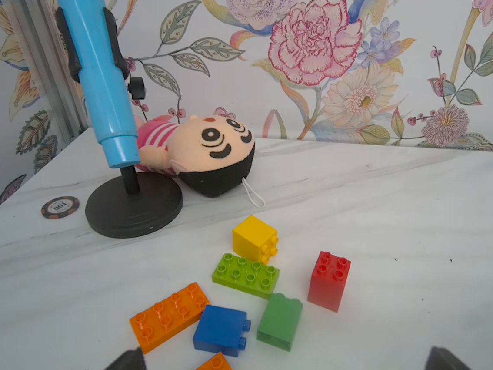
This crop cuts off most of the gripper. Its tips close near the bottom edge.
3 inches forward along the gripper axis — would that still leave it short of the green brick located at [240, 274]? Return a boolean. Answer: True
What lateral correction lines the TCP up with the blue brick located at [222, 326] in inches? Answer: left: 2.2
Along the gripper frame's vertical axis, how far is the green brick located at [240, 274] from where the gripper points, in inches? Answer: down: 4.2
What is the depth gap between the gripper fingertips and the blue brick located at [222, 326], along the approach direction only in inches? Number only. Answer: 4.5
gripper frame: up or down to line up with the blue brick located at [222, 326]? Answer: down
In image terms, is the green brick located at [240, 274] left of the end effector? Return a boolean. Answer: True
